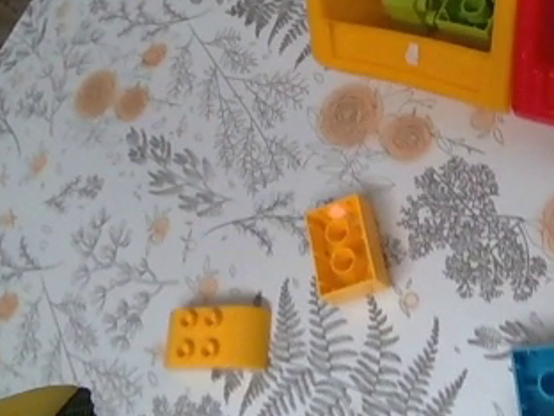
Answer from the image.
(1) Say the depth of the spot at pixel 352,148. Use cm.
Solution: The depth is 39.5 cm.
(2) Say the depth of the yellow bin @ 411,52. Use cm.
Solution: The depth is 34.6 cm.
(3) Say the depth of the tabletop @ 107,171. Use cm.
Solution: The depth is 48.9 cm.
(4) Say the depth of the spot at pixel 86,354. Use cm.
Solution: The depth is 44.5 cm.
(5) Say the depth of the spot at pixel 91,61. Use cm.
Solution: The depth is 53.9 cm.
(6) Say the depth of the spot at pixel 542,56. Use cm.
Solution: The depth is 30.4 cm.
